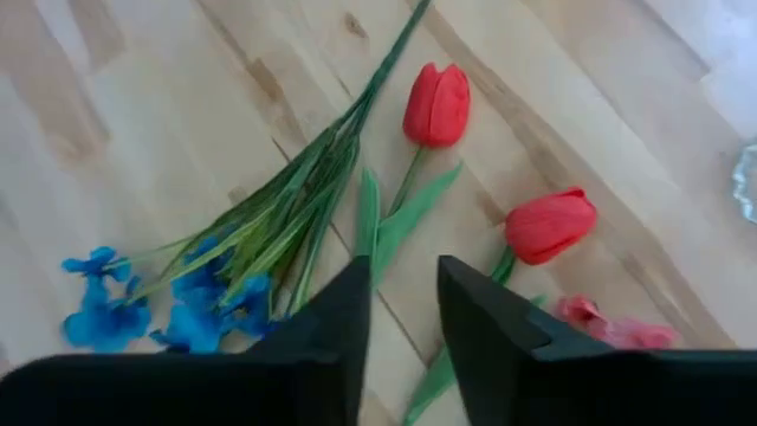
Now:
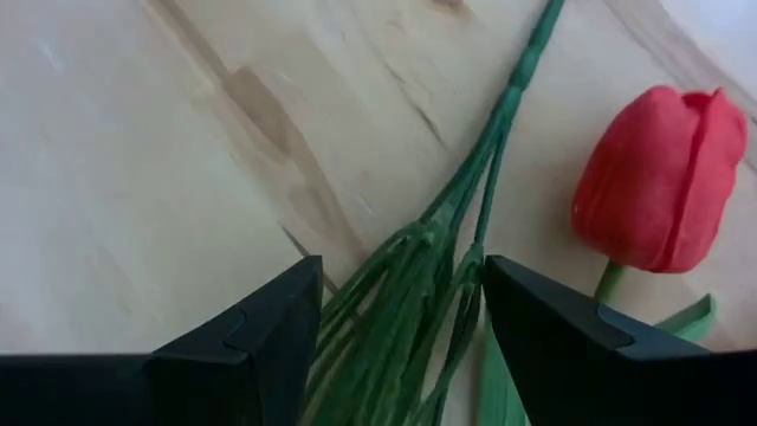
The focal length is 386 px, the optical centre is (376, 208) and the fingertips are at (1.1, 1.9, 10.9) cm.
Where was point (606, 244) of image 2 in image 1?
[411, 133]
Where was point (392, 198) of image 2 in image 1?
[324, 121]
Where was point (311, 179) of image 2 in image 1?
[286, 113]
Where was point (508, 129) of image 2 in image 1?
[379, 85]
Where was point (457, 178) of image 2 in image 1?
[354, 106]
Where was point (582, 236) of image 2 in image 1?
[405, 132]
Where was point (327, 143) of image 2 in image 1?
[295, 97]
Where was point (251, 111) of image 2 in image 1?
[260, 81]
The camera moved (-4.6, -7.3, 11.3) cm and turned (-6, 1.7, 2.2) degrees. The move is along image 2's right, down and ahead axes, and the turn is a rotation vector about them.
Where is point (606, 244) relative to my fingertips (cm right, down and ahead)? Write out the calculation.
In image 1: (411, 133)
Lens distortion: small
With the camera's turn undone = (411, 133) rotated by (6, -1.7, -2.2) degrees = (396, 89)
Disparity in x = 396 - 606 = -210 px
Pixels from centre = 396 - 376 = 20 px
Depth = (focal length * move right - pixels from centre * move ahead) / disparity = (386 * (-4.6) - 20 * 11.3) / (-210) = (-1775.6 - 226) / (-210) = -2001.6 / (-210) = 9.5 cm
Right of the camera = (x - centre x) * depth / focal length = (606 - 376) * 9.5 / 386 = 5.7 cm
Down from the camera = (y - centre y) * depth / focal length = (244 - 208) * 9.5 / 386 = 0.9 cm
From the fingertips = (right, down, depth) - fingertips = (5.7, 0.9, 9.5) - (1.1, 1.9, 10.9) = (4.6, -1.0, -1.4) cm
Is that point where the fingertips would close? maybe
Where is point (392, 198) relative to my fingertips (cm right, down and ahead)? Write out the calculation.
In image 1: (324, 121)
Lens distortion: small
With the camera's turn undone = (324, 121) rotated by (6, -1.7, -2.2) degrees = (306, 79)
Disparity in y = 79 - 198 = -119 px
Pixels from centre = 79 - 208 = -129 px
Depth = (focal length * move down - pixels from centre * move ahead) / disparity = (386 * (-7.3) - (-129) * 11.3) / (-119) = (-2817.8 - (-1457.7)) / (-119) = -1360.1 / (-119) = 11.4 cm
Right of the camera = (x - centre x) * depth / focal length = (392 - 376) * 11.4 / 386 = 0.5 cm
Down from the camera = (y - centre y) * depth / focal length = (198 - 208) * 11.4 / 386 = -0.3 cm
From the fingertips = (right, down, depth) - fingertips = (0.5, -0.3, 11.4) - (1.1, 1.9, 10.9) = (-0.6, -2.2, 0.5) cm
Is that point where the fingertips would close? no
